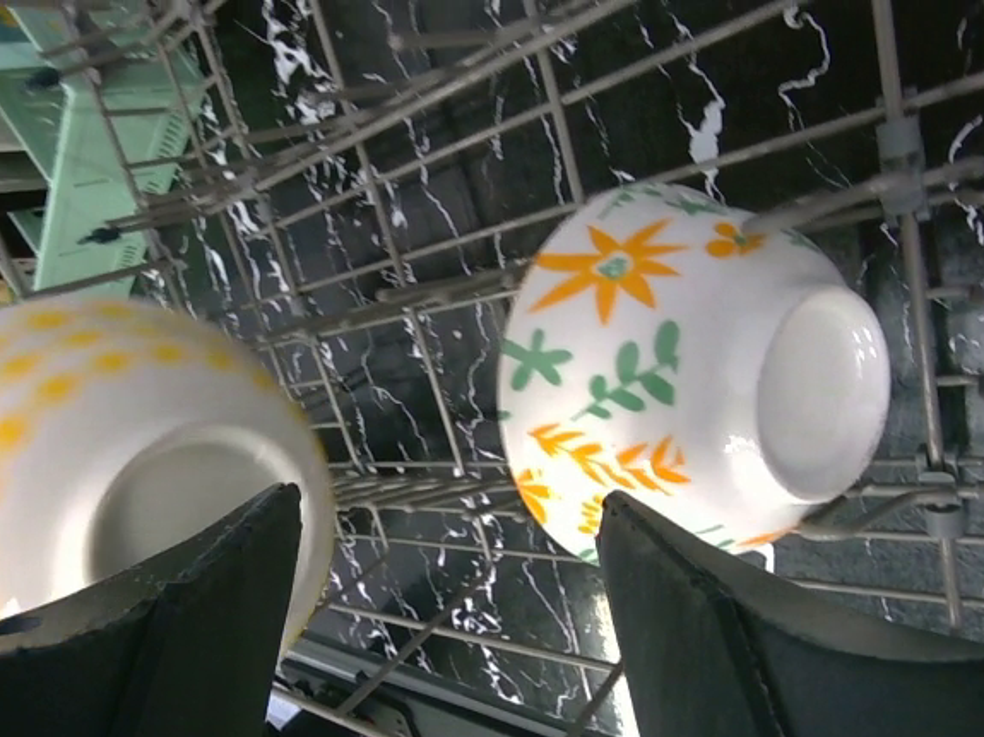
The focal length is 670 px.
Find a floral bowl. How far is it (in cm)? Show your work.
Location: (678, 385)
Opposite edges: (498, 380), (886, 357)
Apparent size = √((886 - 498)² + (380 - 357)²) = 389 px
Physical size ≈ 9.6 cm
Distance = focal length · physical size / apparent size = 670 · 9.6 / 389 = 16.5 cm
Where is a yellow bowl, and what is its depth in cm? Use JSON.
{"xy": [86, 445], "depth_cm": 12.9}
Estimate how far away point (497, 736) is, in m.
0.54
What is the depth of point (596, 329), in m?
0.17
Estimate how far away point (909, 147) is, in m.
0.20
